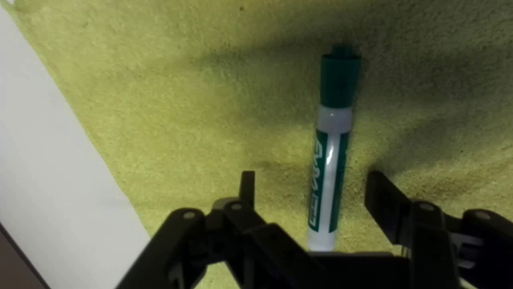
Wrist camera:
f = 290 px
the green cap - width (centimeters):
1.7
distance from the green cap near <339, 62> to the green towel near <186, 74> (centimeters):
8.5
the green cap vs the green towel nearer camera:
green cap
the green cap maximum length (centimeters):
2.9
